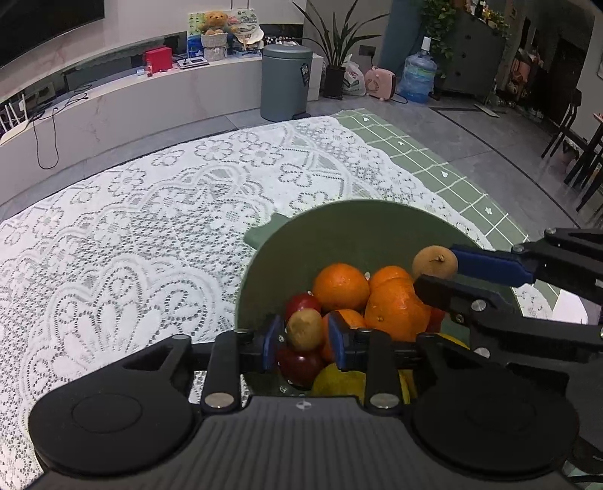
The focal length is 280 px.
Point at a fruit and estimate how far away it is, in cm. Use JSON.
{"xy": [340, 286], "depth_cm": 20.7}
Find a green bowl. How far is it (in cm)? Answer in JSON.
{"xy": [369, 235], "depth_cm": 22.6}
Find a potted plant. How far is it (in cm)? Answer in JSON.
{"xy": [335, 43], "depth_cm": 141.7}
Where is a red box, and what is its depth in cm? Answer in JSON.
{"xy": [158, 58], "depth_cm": 102.3}
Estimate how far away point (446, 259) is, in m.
0.14
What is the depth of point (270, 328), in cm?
12.2
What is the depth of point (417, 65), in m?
1.69
